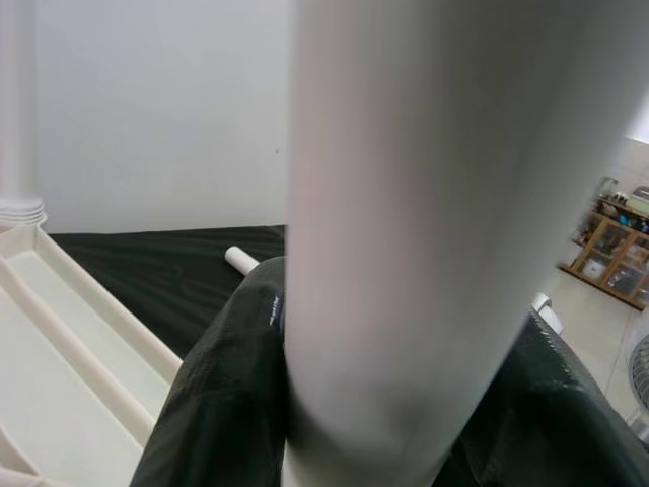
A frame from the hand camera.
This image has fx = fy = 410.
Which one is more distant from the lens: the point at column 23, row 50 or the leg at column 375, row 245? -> The point at column 23, row 50
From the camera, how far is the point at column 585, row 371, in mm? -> 63 millimetres
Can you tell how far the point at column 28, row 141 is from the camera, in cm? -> 40.7 centimetres
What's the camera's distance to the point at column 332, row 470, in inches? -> 2.5 inches
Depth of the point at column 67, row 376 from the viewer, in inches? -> 11.8 inches
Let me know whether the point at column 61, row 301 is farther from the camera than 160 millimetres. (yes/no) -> Yes
